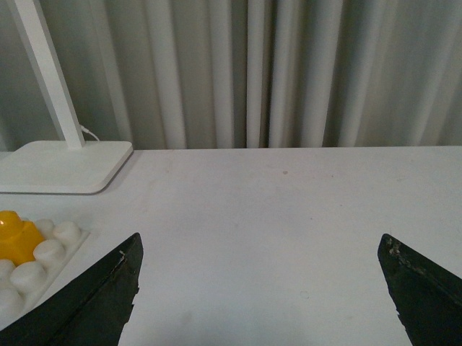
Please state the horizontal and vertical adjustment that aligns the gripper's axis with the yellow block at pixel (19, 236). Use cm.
left 22.9, down 13.3

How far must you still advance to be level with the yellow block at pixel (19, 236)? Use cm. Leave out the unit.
15.0

